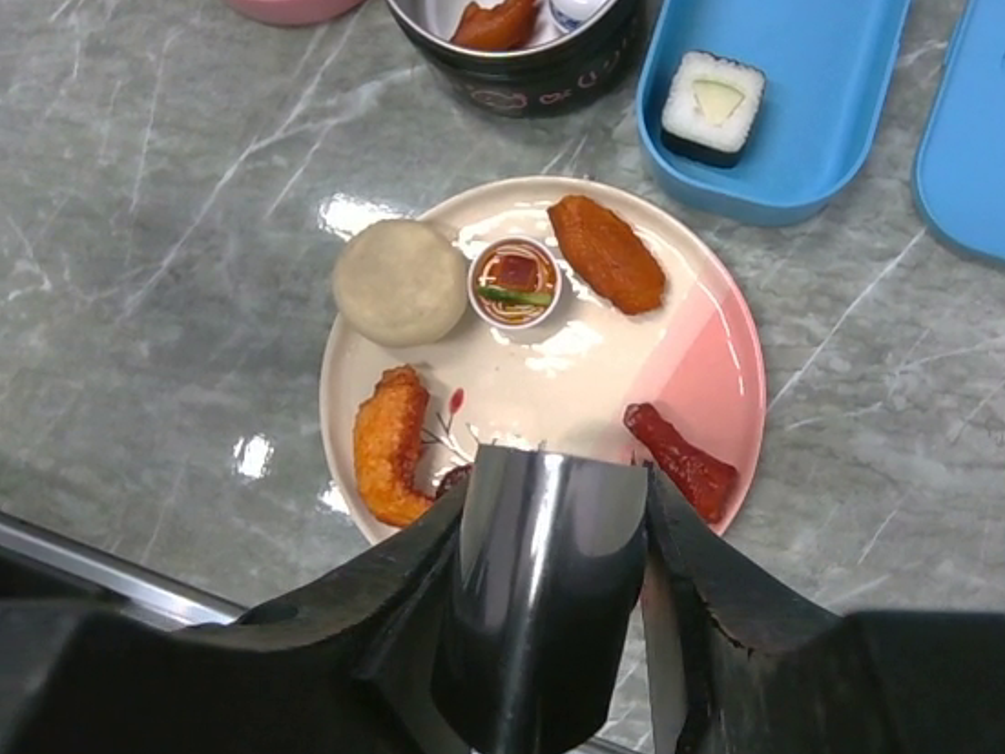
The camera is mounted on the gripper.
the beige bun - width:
5.8 cm.
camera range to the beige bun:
31.1 cm.
